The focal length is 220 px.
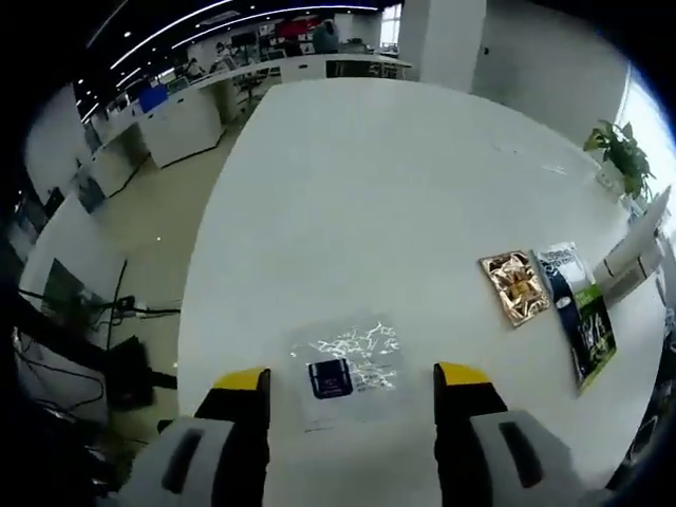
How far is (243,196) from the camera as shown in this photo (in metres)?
0.21

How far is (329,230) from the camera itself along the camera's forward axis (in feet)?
0.59

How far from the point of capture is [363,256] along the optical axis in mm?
168

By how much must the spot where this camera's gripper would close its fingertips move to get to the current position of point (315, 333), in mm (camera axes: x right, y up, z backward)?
(-18, 9, -12)

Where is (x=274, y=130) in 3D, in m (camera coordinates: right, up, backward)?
(-0.120, 0.223, -0.298)

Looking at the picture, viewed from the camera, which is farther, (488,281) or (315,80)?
(315,80)

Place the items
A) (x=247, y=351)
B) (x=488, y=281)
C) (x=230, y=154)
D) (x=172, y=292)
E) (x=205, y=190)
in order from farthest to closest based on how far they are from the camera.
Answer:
(x=205, y=190)
(x=172, y=292)
(x=230, y=154)
(x=488, y=281)
(x=247, y=351)

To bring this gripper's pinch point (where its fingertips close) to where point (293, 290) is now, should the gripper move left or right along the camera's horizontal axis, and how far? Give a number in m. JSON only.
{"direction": "left", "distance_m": 0.036}

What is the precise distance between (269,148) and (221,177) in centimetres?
8.0

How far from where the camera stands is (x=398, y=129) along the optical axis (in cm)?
29.7

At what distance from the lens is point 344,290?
15.2 cm

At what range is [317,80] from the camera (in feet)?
1.79

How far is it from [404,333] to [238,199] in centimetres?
20.1

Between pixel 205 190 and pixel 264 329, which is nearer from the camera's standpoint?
pixel 264 329

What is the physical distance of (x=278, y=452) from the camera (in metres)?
0.09

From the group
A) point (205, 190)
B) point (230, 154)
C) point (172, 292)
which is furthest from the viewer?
point (205, 190)

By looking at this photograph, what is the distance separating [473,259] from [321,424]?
0.550 ft

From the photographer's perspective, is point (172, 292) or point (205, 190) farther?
point (205, 190)

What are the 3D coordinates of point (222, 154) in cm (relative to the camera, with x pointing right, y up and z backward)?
(-114.8, 103.2, -160.8)

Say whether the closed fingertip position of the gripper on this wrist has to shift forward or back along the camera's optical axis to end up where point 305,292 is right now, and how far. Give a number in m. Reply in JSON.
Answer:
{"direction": "forward", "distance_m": 0.027}

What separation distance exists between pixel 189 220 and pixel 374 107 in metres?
1.38

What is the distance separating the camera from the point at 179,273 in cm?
98.9

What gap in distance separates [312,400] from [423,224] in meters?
0.16

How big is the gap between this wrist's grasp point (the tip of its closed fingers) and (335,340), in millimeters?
12

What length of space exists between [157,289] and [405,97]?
56.81 inches

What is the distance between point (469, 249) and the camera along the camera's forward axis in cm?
17.3

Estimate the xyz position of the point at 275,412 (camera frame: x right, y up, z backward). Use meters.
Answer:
(-0.044, -0.087, -0.108)
